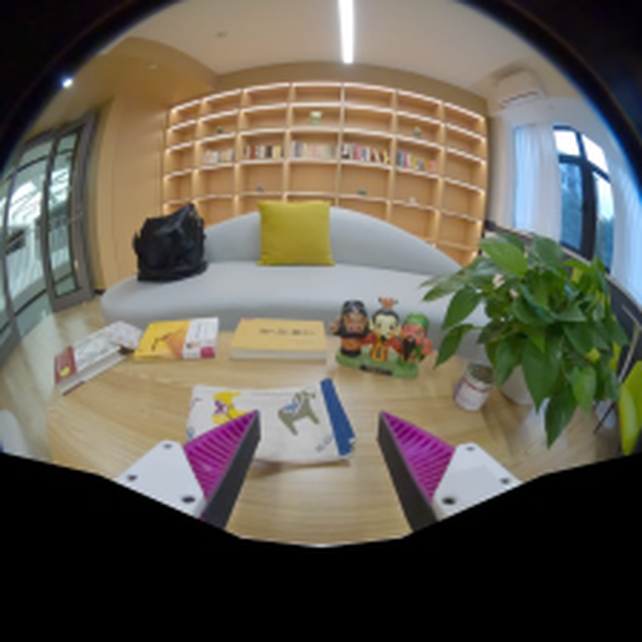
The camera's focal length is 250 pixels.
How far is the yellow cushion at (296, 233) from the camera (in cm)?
136.4
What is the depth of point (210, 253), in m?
1.348
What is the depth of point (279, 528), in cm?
20.9
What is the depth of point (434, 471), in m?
0.082
